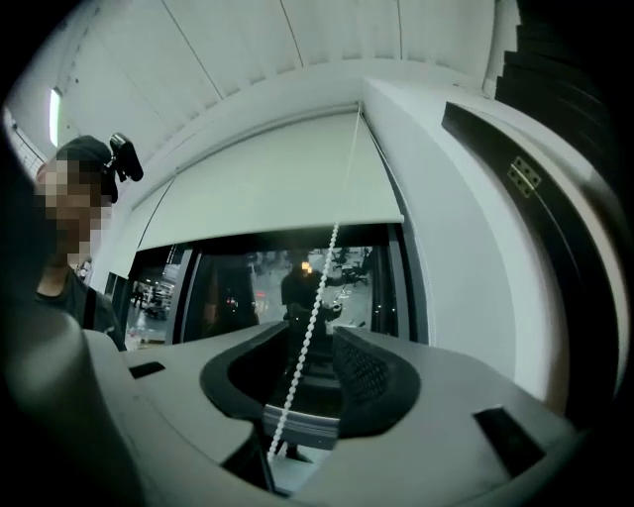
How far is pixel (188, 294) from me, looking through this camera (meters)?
Its depth is about 0.529 m.
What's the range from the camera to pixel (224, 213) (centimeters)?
Roughly 55.7 cm from the viewpoint.
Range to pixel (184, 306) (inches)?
Roughly 20.2 in.
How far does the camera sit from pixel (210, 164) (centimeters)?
Estimated at 82.6 cm.
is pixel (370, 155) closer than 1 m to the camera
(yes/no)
yes
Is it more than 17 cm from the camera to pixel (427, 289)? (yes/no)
yes
